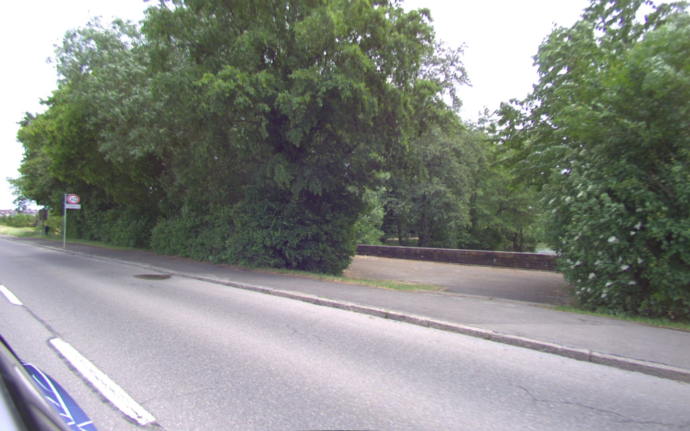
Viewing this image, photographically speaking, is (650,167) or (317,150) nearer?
(650,167)

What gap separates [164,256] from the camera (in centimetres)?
1596

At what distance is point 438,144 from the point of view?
11.7 meters

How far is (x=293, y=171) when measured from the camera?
33.9 feet

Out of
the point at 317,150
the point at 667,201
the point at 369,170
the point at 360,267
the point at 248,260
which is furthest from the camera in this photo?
the point at 360,267

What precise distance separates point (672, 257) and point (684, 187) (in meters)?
1.19

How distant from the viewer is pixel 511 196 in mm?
39930

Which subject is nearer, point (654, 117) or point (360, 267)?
point (654, 117)

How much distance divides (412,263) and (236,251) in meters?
9.70

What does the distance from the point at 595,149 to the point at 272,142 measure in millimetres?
9105

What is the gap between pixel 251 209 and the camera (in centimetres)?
1194

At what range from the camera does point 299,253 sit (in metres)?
12.2

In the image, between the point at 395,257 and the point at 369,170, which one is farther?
the point at 395,257

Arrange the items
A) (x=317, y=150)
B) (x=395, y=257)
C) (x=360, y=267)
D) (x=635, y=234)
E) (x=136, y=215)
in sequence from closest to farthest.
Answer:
(x=635, y=234) → (x=317, y=150) → (x=360, y=267) → (x=395, y=257) → (x=136, y=215)

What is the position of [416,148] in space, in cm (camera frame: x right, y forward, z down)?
(237, 1109, -198)

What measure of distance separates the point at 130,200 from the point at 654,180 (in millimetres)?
24561

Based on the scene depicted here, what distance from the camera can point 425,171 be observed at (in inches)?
472

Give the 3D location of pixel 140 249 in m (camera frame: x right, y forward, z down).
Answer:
(-12.14, 21.88, 2.07)

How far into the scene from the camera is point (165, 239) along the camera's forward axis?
16.7 metres

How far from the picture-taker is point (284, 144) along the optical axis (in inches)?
451

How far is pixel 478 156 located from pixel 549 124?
25569 mm

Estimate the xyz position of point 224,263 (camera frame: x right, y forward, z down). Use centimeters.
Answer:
(-424, 1316, 177)

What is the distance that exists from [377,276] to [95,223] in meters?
23.0
